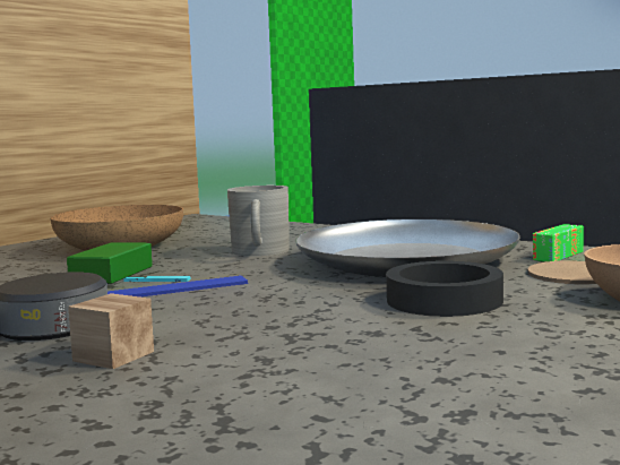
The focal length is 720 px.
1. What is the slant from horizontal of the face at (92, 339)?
90 degrees
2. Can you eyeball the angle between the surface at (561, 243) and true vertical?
0 degrees
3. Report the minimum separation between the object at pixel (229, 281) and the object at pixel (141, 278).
1.6 cm
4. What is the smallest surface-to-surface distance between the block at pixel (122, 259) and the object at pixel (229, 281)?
4.2 cm
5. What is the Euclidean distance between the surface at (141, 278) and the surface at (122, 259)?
3.2 cm
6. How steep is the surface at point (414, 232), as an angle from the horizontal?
34 degrees
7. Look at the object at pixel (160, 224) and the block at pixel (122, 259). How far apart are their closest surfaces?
4.3 cm
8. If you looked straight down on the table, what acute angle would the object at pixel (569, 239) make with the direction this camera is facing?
46 degrees
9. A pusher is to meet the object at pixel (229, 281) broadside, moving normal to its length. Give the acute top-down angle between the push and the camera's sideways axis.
70 degrees
